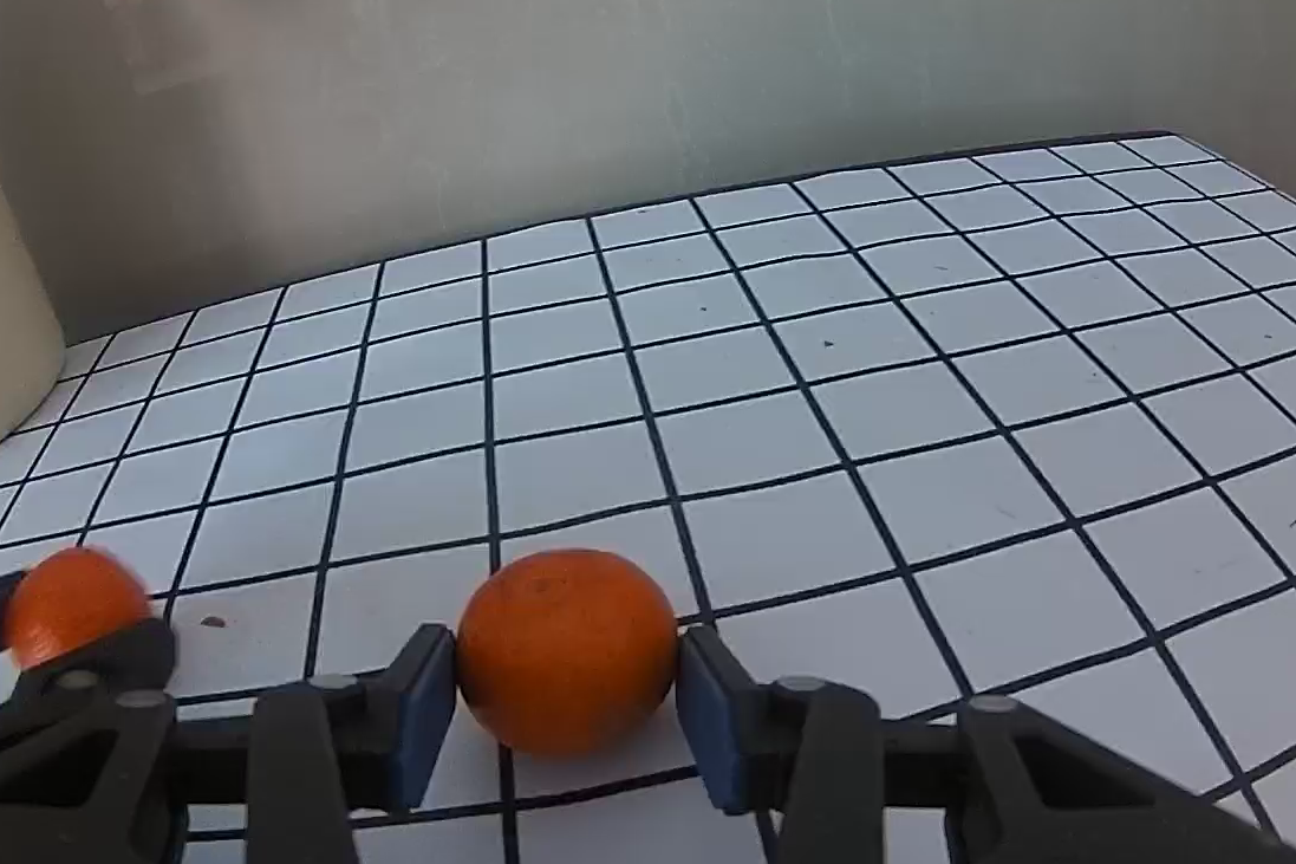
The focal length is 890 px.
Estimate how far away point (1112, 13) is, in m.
0.375
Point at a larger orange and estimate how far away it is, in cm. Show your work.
Pixel: (565, 640)
Endpoints: (567, 550), (567, 754)
Span in the image = 754 - 550 = 204 px
True span ≈ 3.4 cm
Depth = focal length · true span / span in the image = 890 · 3.4 / 204 = 14.8 cm
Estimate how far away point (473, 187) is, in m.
0.412
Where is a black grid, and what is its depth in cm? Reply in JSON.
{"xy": [631, 384], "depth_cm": 27.6}
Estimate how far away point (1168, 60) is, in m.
0.388
